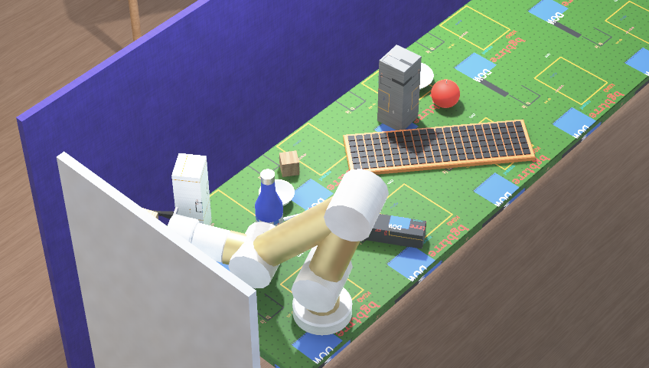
> From where this photo was taken, how far away is the keyboard seen at 439,147?
Looks like 3.47 metres.
> Depth-wise, the surface at 223,177 or the box seen at 399,88: which comes first?
The box seen at 399,88 is nearer.
> How far is the box seen at 399,88 to the keyboard seen at 439,147?
Roughly 0.17 metres.
> Depth of the cube seen at 289,163 from the viewer?
Somewhere near 3.40 metres.
> What depth would a depth sensor at the camera report for the surface at 503,161?
Approximately 3.45 metres.
> 7 metres — is the surface at 188,264 closer than that to the camera?
Yes
